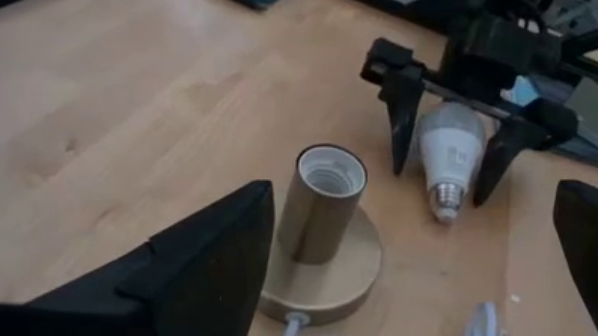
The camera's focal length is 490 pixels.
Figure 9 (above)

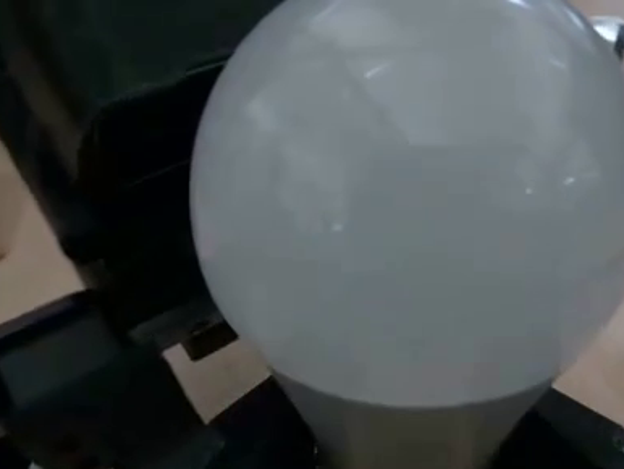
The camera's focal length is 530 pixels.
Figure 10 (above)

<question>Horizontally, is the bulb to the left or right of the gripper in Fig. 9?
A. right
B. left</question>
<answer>A.</answer>
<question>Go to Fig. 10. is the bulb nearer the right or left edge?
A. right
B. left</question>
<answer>A.</answer>
